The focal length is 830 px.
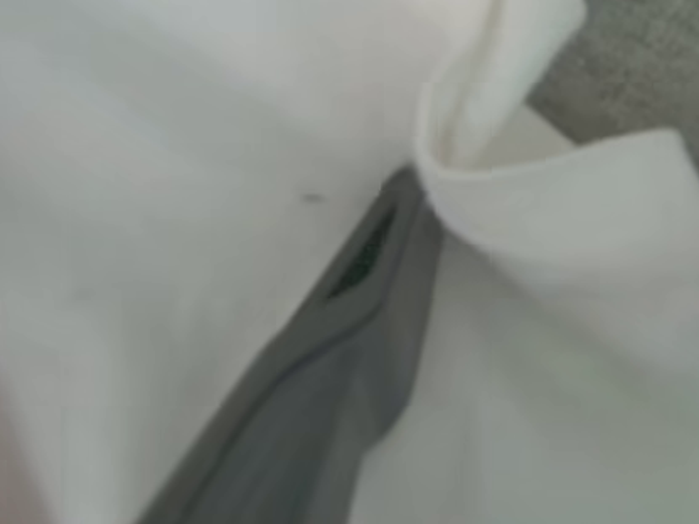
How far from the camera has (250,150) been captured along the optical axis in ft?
0.328

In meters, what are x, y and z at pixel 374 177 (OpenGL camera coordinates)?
(0.003, 0.010, -0.099)

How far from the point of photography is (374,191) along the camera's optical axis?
3.92 inches

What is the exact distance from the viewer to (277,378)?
0.272ft

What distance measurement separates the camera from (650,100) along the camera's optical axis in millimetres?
81

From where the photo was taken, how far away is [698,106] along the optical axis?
0.080 m

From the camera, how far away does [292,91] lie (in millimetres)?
95

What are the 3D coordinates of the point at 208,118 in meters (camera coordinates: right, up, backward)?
(-0.015, 0.016, -0.099)

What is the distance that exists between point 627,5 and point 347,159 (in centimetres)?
3.7

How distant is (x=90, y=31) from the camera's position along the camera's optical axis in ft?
0.318

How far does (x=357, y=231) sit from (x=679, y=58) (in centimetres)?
4.0

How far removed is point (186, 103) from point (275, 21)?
0.014 meters

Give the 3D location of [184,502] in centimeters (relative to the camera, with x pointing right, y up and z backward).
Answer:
(-1.2, -1.8, -7.3)

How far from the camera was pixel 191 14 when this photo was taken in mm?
94

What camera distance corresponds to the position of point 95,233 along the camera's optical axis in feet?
0.349
